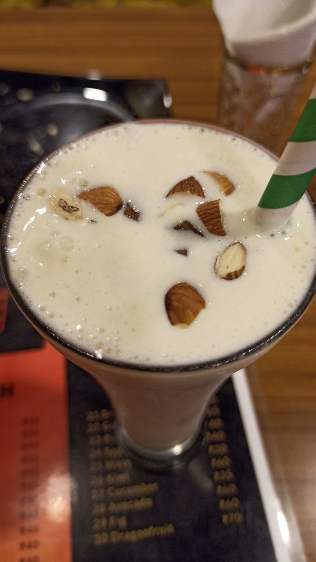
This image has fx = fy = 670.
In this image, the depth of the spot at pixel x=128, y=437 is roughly 0.458m.
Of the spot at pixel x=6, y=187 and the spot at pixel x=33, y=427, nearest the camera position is the spot at pixel x=33, y=427.
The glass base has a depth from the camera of 0.462m.
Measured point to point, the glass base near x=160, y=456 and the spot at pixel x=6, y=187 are 0.234m apart.
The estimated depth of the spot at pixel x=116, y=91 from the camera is 0.552m.
